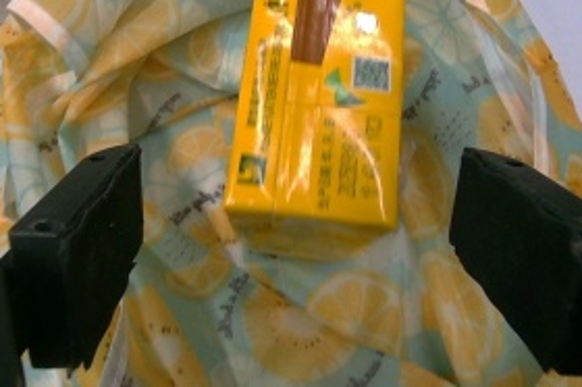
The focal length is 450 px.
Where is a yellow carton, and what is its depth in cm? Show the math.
Location: (316, 146)
Opposite edges: (237, 118), (399, 127)
Size in pixels = √((399 - 237)² + (127 - 118)²) = 162 px
Real size ≈ 4.2 cm
Depth = focal length · real size / size in pixels = 450 · 4.2 / 162 = 11.7 cm
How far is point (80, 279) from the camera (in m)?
0.070
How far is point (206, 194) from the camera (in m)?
0.209
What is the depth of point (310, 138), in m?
0.116
